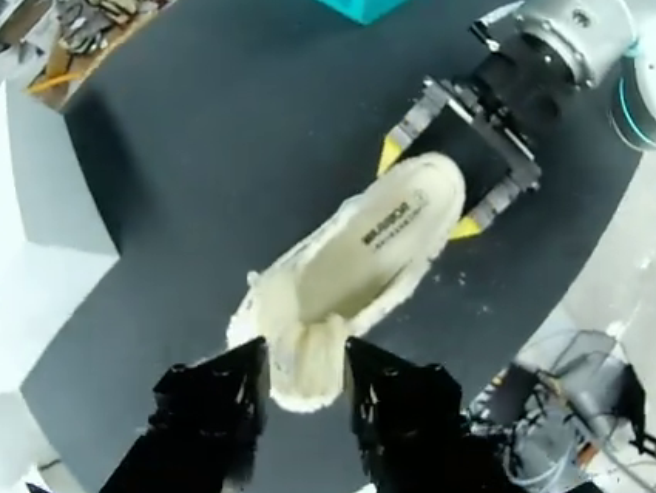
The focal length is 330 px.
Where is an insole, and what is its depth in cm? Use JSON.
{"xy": [397, 224], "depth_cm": 28.0}
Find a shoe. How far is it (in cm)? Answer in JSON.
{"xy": [366, 258], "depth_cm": 27.9}
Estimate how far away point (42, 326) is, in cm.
30.4
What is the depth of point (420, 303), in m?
0.29
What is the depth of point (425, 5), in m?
0.34
